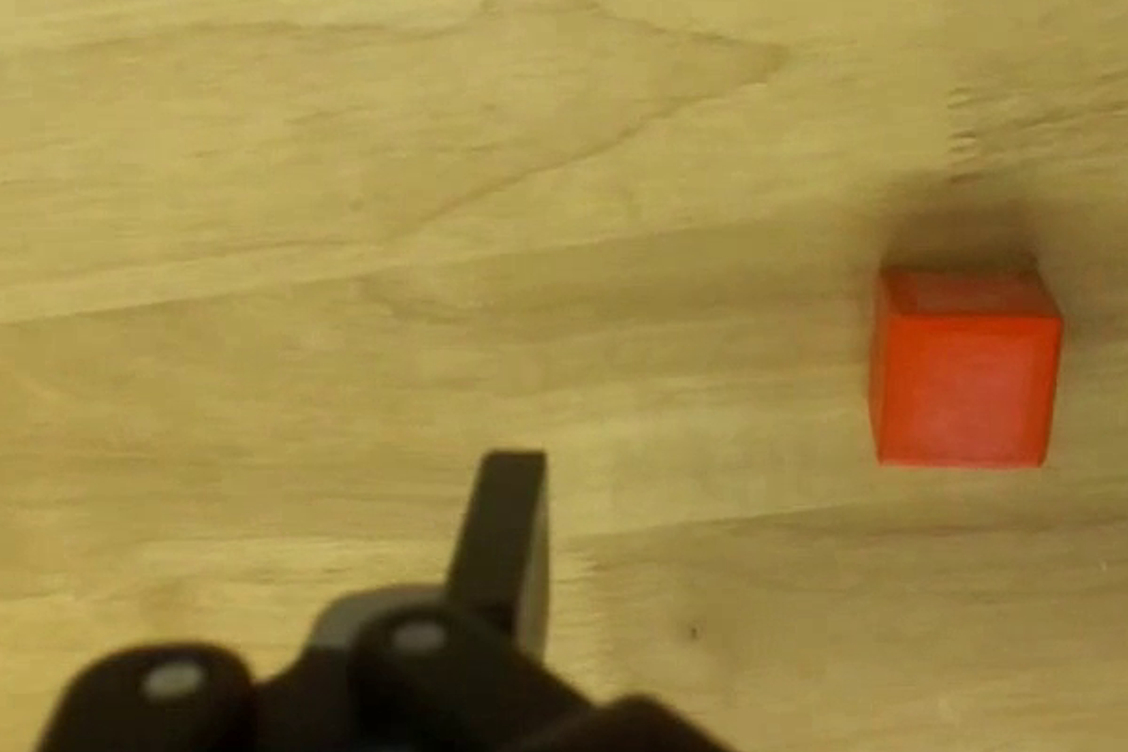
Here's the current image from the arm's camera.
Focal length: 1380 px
Question: In this image, is the small orange-red cube narrower than 2.8 cm? Return a boolean.
Answer: False

Question: I want to know how far the small orange-red cube is from the camera. Give it in centimeters. Roughly is fine. Leave out the unit.
Answer: 29

